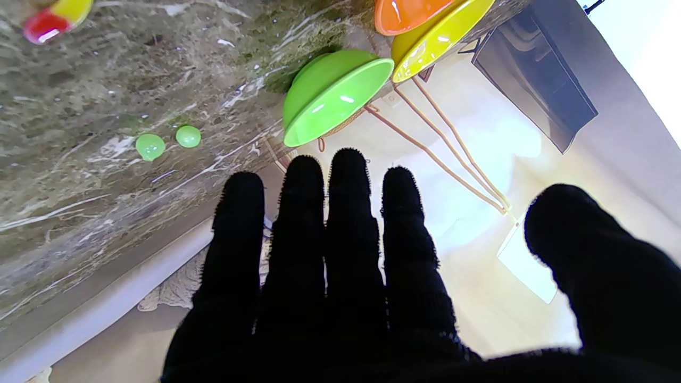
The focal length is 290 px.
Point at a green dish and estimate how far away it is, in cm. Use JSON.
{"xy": [341, 78], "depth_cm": 26.0}
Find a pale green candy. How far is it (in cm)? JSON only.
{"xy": [150, 145], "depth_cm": 22.9}
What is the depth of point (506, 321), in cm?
68.7
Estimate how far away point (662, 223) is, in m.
0.934
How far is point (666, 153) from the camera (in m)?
1.075
